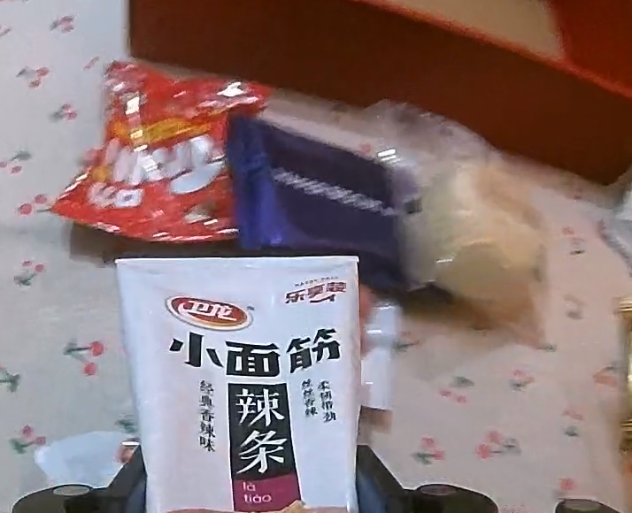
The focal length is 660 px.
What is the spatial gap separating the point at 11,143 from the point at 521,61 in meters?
0.236

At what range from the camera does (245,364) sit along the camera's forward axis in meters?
0.146

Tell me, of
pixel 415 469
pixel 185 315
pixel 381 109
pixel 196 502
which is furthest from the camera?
pixel 381 109

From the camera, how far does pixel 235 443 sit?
134 millimetres

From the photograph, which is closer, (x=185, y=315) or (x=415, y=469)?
(x=185, y=315)

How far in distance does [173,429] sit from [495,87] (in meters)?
0.244

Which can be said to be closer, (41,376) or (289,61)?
(41,376)

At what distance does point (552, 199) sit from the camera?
34.2 centimetres

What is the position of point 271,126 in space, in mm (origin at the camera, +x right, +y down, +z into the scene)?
(-18, -53, 266)

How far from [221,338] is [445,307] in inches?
6.30

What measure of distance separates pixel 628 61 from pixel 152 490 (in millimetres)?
365

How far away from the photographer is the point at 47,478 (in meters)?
0.205

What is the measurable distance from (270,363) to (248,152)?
12.7cm

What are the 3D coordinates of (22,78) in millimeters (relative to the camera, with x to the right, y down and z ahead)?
(-140, -89, 290)

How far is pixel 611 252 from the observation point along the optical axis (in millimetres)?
336

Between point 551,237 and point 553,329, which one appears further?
point 551,237

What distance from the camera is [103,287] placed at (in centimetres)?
24.7

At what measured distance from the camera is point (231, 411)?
13.8cm

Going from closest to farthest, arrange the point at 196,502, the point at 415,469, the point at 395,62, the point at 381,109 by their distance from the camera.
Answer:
the point at 196,502 < the point at 415,469 < the point at 381,109 < the point at 395,62

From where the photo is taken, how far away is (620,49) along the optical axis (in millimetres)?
369

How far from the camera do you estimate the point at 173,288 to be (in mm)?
152

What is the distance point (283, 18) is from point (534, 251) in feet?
0.491

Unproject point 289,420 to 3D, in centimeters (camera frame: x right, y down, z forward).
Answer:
(-0.5, 3.5, 14.0)
